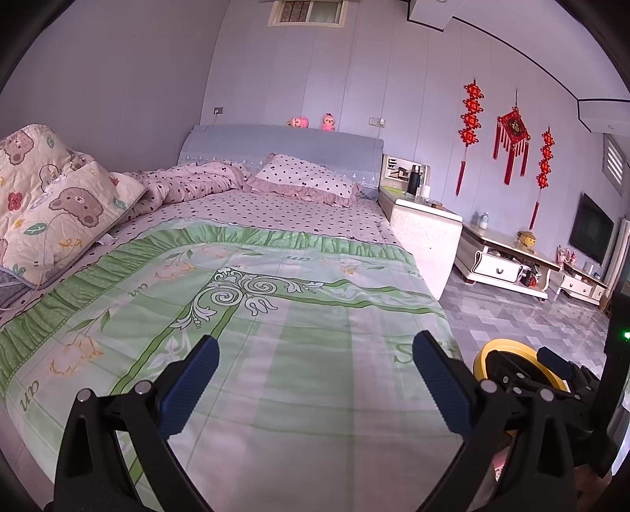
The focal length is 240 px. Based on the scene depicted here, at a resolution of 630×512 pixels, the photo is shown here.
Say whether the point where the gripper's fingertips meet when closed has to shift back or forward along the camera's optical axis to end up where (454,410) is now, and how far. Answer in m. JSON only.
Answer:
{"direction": "back", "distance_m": 0.065}

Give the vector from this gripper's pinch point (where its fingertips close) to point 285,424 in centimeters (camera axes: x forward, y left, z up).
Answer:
(11.9, 3.6, -15.5)

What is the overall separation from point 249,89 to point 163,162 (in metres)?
1.196

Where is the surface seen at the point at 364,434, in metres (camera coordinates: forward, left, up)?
(0.242, -0.060, -0.203)

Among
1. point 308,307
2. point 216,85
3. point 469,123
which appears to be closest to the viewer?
point 308,307

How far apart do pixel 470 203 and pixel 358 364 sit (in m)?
2.602

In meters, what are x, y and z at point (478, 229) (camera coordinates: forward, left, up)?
(2.024, -1.649, 0.400)

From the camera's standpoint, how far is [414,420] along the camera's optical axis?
259 mm

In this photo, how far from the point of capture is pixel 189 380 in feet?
0.254

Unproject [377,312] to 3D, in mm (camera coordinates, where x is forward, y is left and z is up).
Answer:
(491, -130, -91)

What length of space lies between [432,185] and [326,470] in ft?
8.453

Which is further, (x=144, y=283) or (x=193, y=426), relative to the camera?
(x=144, y=283)

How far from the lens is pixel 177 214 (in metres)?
0.944

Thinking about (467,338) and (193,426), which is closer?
(193,426)

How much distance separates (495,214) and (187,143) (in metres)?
3.495

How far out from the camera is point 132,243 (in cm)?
62.3

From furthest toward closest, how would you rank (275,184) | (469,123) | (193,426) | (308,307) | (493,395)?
(469,123) → (275,184) → (308,307) → (193,426) → (493,395)

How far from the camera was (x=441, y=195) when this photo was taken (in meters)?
2.223

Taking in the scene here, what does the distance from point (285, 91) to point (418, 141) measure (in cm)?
145.3

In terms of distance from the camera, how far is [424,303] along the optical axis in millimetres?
531

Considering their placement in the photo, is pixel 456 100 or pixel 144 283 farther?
pixel 456 100

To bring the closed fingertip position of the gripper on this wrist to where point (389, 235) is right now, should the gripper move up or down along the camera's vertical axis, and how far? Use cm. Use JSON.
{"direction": "up", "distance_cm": 18.4}

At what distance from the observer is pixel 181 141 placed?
6.666 ft

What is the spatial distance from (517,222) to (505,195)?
40.2 cm

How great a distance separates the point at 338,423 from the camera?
257 mm

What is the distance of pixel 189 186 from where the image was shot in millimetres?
1274

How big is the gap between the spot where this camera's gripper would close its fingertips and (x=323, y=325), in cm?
32.2
